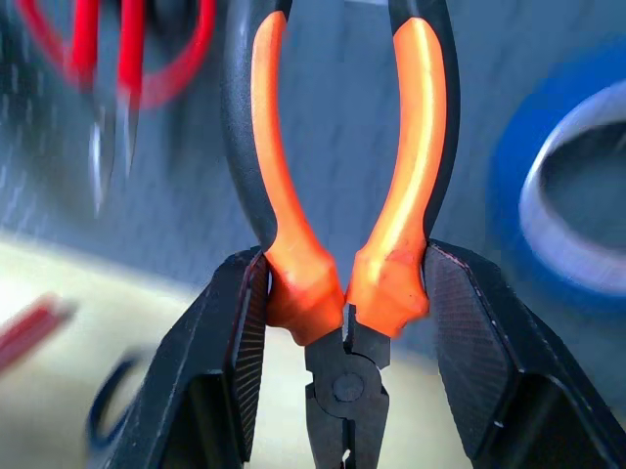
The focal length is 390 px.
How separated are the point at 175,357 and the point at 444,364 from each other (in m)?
0.06

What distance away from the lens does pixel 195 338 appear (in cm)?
6.5

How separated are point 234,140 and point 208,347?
0.04m

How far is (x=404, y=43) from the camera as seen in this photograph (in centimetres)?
8.7

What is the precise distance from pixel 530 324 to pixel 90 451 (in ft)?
0.94

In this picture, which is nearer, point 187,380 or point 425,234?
point 187,380

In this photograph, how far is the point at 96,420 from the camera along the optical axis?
10.38 inches

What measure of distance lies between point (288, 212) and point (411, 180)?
0.03 m

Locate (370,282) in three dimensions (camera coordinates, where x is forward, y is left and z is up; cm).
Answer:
(8.9, -1.4, -1.1)

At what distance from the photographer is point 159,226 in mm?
324

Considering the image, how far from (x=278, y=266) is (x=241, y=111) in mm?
35

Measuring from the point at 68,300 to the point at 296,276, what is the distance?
336 millimetres

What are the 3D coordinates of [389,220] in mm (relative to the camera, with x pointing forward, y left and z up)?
(89, -19, 3)

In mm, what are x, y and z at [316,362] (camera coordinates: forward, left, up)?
(95, -2, -32)

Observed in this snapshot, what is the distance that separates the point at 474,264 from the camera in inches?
3.08

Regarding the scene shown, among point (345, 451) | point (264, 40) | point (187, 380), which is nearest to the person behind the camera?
point (187, 380)

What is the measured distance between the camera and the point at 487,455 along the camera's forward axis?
6.7 cm

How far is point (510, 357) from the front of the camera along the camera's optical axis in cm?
6.1

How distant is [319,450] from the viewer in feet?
0.34

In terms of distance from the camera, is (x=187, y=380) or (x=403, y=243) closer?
(x=187, y=380)

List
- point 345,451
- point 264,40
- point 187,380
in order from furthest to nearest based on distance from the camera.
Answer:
point 345,451 → point 264,40 → point 187,380

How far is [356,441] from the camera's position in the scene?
3.96 inches

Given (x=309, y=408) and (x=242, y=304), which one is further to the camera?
(x=309, y=408)
